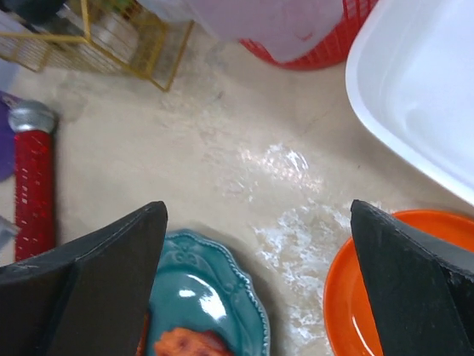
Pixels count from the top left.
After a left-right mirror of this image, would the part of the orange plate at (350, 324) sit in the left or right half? Left
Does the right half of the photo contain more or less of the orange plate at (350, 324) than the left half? More
